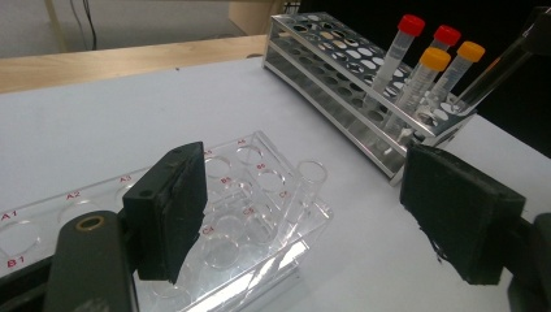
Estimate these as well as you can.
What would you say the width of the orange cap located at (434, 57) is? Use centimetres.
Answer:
2.0 cm
